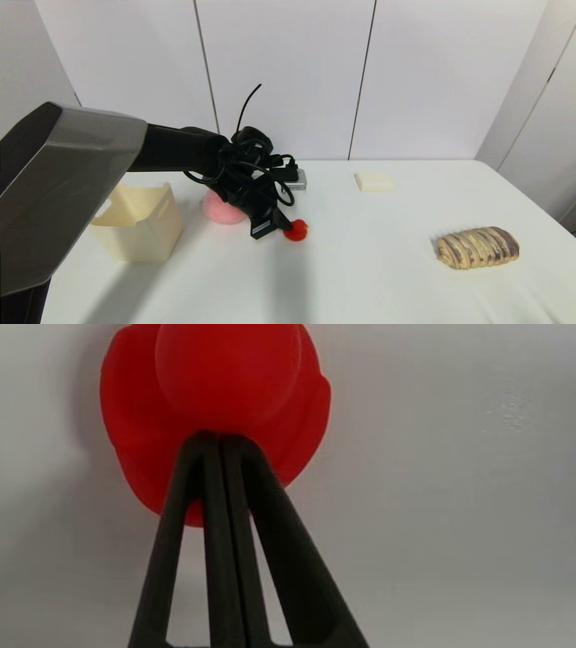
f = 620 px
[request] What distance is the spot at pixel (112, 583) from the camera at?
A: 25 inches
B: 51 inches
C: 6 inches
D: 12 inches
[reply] C
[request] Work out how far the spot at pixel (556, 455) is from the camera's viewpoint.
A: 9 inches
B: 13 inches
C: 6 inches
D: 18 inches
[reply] C
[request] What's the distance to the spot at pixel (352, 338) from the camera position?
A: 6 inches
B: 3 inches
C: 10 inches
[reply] A
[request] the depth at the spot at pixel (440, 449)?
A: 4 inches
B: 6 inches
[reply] B
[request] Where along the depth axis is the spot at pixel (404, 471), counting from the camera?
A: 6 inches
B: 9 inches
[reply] A
